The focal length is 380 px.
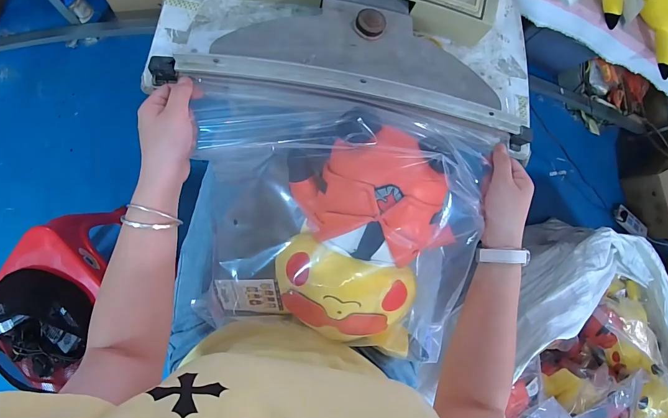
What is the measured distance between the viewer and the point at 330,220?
388 mm

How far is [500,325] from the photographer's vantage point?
36.7 centimetres

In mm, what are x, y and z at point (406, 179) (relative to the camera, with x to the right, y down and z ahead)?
(69, -29, 360)

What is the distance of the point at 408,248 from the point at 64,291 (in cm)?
58.1

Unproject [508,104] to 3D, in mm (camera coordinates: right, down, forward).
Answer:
(233, -139, 454)

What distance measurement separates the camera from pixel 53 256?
0.545 metres

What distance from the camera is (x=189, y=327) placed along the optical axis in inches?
18.98

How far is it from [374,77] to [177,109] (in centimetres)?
19.9

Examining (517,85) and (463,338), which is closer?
(463,338)

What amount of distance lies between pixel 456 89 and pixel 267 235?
9.89 inches

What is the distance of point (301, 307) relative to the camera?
1.414 ft

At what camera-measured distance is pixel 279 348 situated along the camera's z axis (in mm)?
413

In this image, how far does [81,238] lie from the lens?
0.621 metres

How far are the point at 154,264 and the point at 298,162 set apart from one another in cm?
18.4

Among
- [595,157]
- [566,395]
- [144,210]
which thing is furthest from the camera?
[595,157]

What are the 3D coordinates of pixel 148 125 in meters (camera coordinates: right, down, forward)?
(-0.181, -0.087, 0.342)

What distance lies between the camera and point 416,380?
1.699 feet

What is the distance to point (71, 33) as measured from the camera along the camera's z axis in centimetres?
95.2

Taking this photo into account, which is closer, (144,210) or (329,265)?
(144,210)

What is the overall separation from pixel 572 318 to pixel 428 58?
1.917 feet

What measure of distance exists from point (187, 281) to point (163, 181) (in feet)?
0.693

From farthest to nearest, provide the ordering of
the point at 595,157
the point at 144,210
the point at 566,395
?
the point at 595,157 → the point at 566,395 → the point at 144,210

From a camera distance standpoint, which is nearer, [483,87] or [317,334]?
[483,87]
